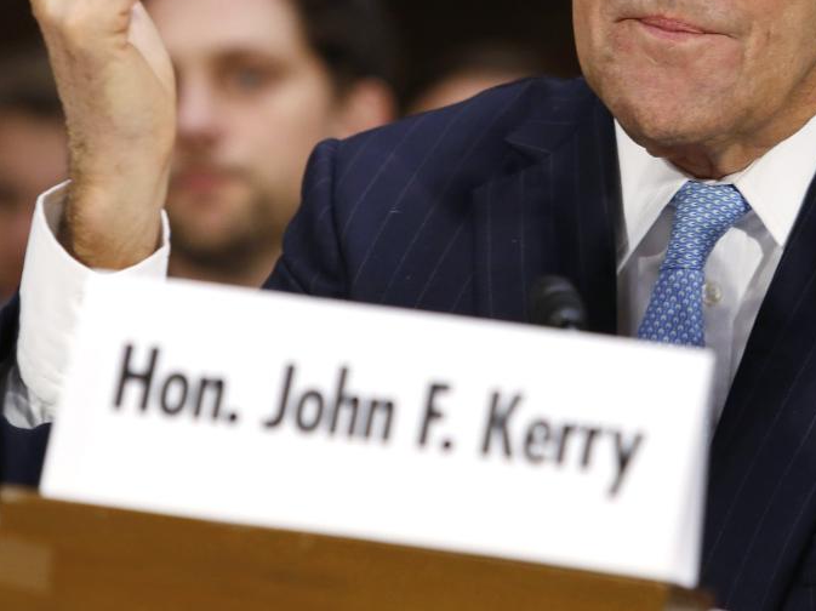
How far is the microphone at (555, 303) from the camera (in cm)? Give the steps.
Opposite edges: (558, 275), (558, 329)
Actual size across the view ≈ 4.2 cm
Size in pixels = 329 - 275 = 54 px
Focal length ≈ 4030 px
Depth = focal length * actual size / size in pixels = 4030 * 4.2 / 54 = 313.4 cm
